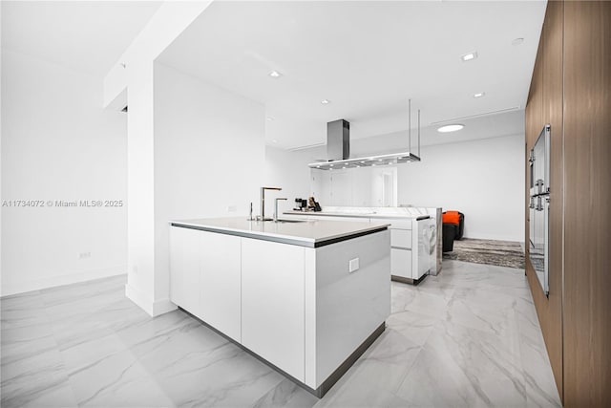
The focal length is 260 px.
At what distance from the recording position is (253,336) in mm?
1657

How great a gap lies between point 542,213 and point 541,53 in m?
1.35

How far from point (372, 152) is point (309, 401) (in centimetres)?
802

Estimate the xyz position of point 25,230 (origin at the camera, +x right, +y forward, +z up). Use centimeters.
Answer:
(-344, 315, -33)

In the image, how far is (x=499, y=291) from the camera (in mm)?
3043

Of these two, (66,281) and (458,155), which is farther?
(458,155)

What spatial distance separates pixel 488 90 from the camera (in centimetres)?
331

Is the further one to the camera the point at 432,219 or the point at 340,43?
the point at 432,219

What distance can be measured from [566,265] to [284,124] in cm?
455

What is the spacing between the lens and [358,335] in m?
1.71

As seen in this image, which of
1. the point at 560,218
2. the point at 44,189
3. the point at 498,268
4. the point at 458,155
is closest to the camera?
the point at 560,218

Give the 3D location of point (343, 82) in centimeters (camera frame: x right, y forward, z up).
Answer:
(46, 314, 148)

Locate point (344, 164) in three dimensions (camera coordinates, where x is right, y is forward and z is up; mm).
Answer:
(710, 4715, 719)

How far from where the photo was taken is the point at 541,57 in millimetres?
2072

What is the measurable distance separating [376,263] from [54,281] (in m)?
4.02

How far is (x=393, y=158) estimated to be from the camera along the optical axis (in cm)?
416

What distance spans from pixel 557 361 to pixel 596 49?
1605 millimetres

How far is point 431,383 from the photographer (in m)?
1.52

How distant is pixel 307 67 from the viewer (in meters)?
2.76

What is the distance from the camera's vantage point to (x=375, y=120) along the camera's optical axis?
4.82m

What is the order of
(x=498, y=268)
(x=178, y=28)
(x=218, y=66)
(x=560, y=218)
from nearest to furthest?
(x=560, y=218) < (x=178, y=28) < (x=218, y=66) < (x=498, y=268)

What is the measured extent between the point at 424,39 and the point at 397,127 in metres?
3.18
